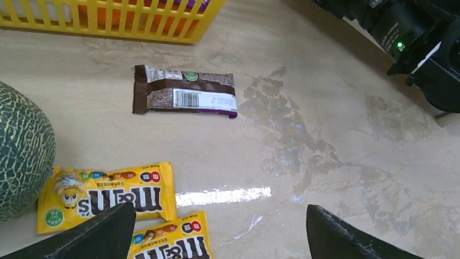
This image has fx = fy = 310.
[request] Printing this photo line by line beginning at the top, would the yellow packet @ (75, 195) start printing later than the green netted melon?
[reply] yes
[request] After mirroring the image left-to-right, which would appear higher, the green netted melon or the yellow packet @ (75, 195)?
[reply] the green netted melon
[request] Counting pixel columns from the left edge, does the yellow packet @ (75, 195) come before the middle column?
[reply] yes
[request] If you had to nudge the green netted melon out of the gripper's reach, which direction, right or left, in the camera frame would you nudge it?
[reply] left
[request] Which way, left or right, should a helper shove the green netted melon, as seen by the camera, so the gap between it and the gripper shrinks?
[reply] right
